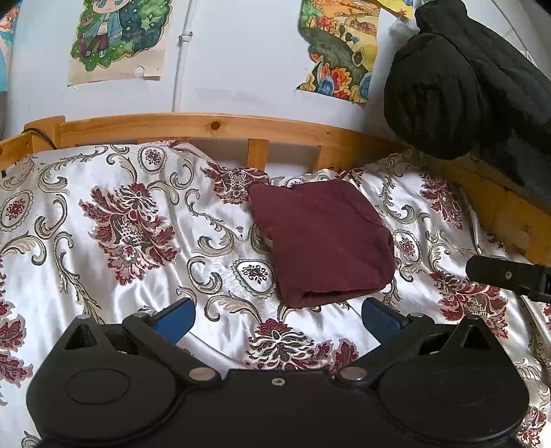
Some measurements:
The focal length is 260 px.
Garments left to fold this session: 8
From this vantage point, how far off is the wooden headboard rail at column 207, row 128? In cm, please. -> 52.7 cm
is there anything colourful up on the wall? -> Yes
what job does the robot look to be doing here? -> Probably picking up or folding cloth
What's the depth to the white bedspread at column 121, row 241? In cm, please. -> 30.4 cm
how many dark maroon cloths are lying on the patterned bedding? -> One
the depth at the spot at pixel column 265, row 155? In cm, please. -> 60.7 cm
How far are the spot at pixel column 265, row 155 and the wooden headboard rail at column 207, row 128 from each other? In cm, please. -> 15.9 cm
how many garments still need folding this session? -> There are 8 garments left to fold.
